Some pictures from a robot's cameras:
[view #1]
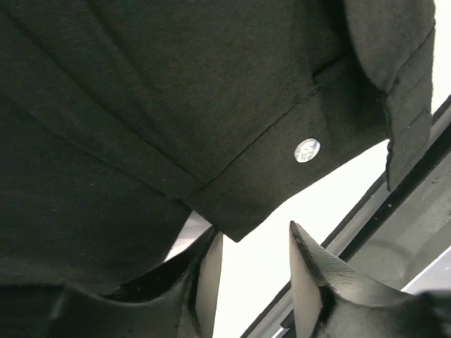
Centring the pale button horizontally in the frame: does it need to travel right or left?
left

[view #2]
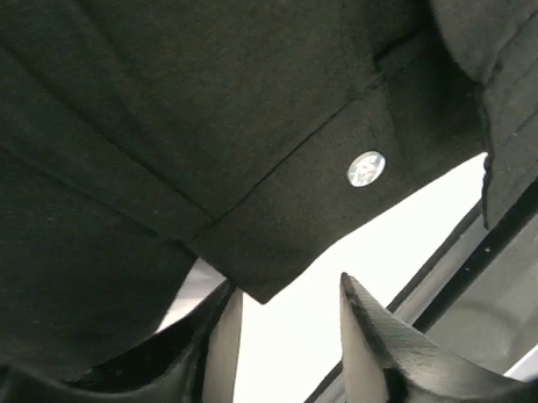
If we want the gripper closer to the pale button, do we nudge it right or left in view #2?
right

